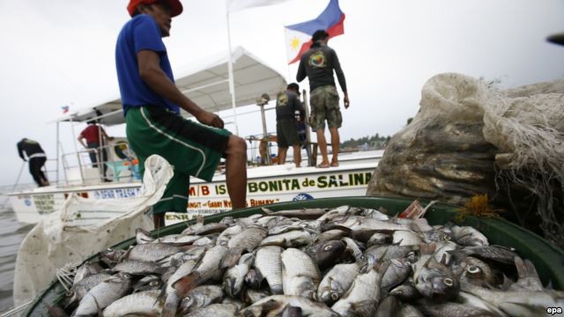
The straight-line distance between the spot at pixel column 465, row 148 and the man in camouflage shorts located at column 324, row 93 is 1.98 m.
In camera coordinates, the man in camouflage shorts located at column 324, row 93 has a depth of 3.46 m.
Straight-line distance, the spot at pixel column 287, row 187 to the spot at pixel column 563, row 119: 2.15 m.
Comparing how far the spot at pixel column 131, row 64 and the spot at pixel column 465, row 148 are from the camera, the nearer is the spot at pixel column 465, row 148.
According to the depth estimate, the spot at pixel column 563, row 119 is 1.45 m from the camera.
